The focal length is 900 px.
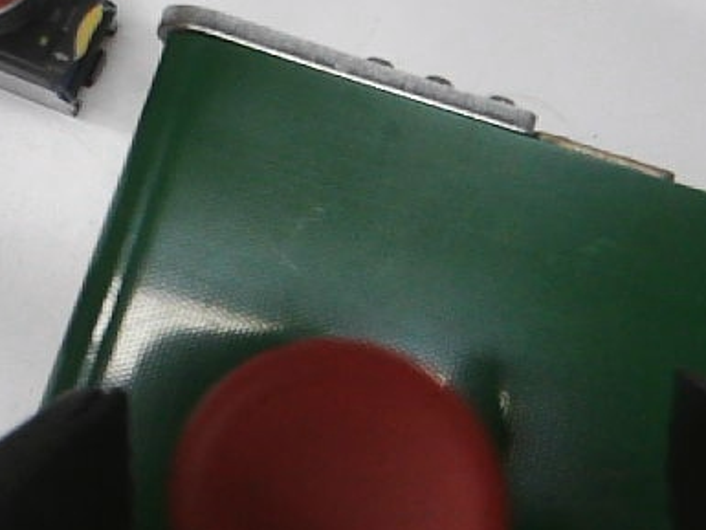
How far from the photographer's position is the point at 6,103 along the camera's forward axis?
24.8 cm

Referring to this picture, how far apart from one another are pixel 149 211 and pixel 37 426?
0.086 m

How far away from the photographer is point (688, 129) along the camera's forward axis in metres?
0.264

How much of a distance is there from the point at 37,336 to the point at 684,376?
17.9 centimetres

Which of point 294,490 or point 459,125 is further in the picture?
point 459,125

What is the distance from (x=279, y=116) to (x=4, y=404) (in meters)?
0.114

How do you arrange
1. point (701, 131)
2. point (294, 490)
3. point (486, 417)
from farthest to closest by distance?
point (701, 131) > point (486, 417) > point (294, 490)

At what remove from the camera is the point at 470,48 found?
0.261 metres

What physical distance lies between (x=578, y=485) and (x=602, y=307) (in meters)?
0.036

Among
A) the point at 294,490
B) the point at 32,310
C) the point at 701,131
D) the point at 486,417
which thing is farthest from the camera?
the point at 701,131

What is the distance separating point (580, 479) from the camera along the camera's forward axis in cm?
18.1

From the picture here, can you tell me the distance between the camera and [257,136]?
182 mm

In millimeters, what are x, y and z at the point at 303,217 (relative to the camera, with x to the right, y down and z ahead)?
(-10, -10, 182)

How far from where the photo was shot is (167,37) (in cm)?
18.9

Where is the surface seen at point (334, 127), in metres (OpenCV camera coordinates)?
(-0.004, -0.028, 0.184)

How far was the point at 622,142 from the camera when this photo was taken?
0.858 feet

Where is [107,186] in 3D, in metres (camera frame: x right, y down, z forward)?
(-0.066, -0.021, 0.247)

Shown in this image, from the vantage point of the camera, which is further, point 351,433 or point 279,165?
point 279,165

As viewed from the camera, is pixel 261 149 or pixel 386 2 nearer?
pixel 261 149

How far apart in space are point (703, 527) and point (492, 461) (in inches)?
1.41

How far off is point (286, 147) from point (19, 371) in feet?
0.347

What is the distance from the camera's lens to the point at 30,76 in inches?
8.64

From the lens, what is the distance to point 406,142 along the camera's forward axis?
0.185 meters
